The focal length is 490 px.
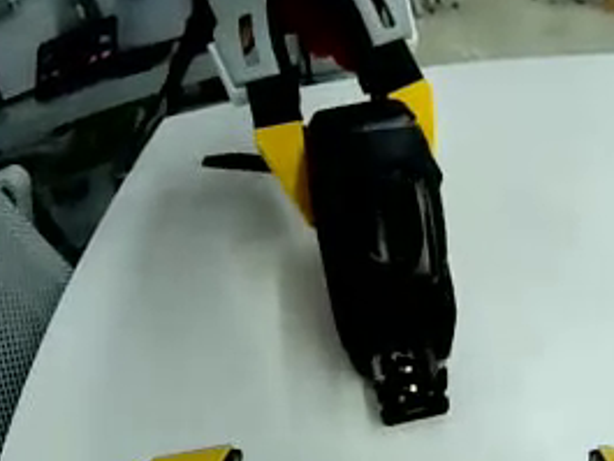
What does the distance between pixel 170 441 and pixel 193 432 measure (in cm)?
1.1

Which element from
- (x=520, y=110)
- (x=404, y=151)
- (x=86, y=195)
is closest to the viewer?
(x=404, y=151)

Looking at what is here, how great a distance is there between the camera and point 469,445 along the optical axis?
0.513 ft

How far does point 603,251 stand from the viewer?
8.67 inches

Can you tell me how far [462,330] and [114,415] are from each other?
16.1cm

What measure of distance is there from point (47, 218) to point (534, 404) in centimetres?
158.2

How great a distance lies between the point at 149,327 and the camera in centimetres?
24.6

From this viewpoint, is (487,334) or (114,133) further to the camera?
(114,133)

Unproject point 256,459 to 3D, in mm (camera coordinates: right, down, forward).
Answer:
(-22, 85, 170)

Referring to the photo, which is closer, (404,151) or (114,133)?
(404,151)

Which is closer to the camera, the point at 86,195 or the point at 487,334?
the point at 487,334

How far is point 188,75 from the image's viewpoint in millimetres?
1099

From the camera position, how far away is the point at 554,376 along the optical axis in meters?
0.170

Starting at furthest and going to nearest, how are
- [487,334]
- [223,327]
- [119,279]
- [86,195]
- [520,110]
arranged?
[86,195] → [520,110] → [119,279] → [223,327] → [487,334]

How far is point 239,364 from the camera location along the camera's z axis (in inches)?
8.43

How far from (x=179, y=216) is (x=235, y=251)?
2.80 inches

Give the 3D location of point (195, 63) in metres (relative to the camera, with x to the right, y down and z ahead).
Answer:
(-0.278, -0.388, 1.109)

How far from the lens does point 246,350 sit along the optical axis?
8.68 inches

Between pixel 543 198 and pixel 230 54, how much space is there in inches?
7.76

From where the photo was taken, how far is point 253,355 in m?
0.216

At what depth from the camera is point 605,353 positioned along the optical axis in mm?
171

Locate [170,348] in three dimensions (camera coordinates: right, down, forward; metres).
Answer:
(-0.069, 0.057, 0.230)

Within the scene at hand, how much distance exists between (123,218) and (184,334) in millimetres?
147
